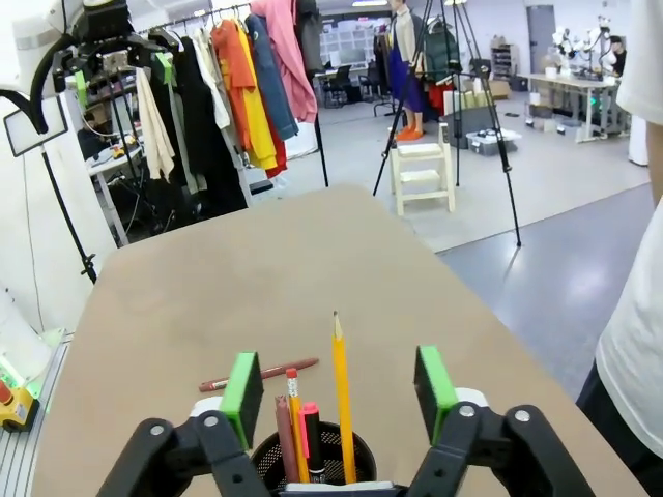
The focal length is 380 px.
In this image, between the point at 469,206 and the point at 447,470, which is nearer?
the point at 447,470

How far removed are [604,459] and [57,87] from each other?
65.4 centimetres

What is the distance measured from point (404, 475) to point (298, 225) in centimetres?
51.5

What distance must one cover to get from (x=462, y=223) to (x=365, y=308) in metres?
2.227

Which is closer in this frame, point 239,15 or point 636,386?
point 636,386

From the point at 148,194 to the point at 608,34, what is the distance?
19.417 ft

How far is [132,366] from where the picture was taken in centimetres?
44.9

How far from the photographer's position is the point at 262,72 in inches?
60.62

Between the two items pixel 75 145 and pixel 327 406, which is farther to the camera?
pixel 75 145

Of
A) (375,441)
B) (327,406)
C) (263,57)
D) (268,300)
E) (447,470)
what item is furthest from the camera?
(263,57)

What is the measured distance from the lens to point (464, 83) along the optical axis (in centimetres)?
348.7

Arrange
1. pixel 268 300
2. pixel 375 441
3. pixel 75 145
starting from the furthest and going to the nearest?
1. pixel 75 145
2. pixel 268 300
3. pixel 375 441

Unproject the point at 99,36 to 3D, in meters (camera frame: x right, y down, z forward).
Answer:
(-0.273, -0.260, 0.329)

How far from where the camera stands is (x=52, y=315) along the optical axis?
4.309ft

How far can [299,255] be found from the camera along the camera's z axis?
0.622m

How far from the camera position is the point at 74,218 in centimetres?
161.5

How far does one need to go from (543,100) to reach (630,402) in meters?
5.270

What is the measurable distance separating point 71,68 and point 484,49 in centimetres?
698.7

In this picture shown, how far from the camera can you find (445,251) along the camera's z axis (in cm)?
226.9

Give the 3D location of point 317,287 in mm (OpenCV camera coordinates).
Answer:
(-21, 42, 539)

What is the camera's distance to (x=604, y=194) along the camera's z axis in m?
2.551

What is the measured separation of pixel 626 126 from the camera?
12.201ft

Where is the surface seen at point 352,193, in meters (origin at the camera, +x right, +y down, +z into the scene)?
(0.044, -0.140, 0.808)
